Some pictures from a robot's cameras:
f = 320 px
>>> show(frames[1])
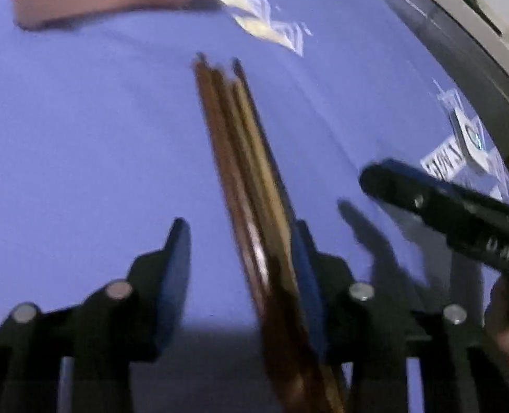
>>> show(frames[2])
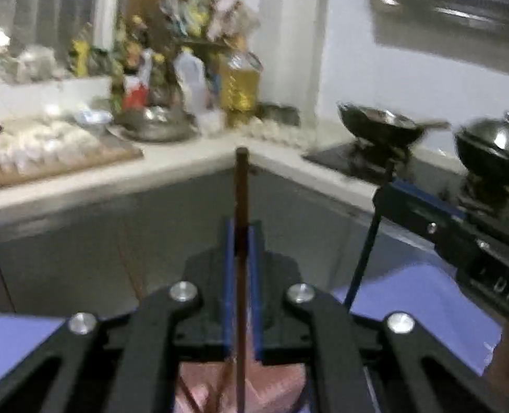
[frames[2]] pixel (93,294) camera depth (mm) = 730
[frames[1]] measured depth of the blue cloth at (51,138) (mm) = 139
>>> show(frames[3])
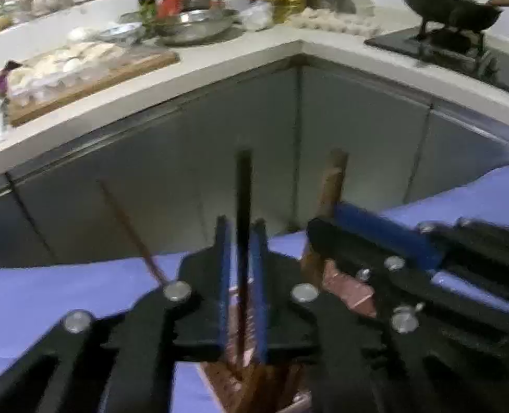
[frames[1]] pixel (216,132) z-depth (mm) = 184
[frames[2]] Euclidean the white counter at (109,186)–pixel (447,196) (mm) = 847
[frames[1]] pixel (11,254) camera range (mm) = 110
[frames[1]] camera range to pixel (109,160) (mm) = 151
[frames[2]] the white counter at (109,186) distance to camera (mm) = 663
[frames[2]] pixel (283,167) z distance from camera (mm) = 918
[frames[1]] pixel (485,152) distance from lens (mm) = 381
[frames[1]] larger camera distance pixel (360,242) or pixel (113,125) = pixel (360,242)
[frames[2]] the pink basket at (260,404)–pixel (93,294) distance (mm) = 605
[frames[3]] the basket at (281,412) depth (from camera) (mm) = 177
